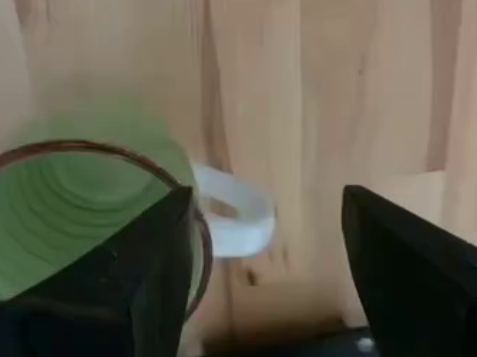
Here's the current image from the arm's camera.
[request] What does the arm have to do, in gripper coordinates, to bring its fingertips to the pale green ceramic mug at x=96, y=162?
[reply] left: 8.1 cm, down: 4.9 cm and forward: 12.3 cm
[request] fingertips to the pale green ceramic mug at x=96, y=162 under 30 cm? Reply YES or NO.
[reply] YES
